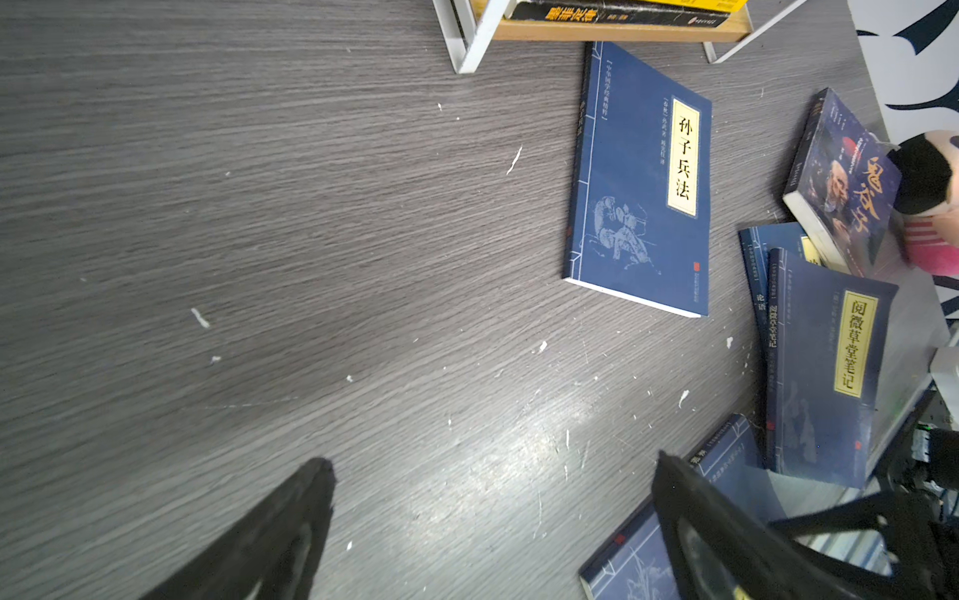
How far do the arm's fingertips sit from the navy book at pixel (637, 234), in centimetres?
The navy book at pixel (637, 234) is 21.2 cm away.

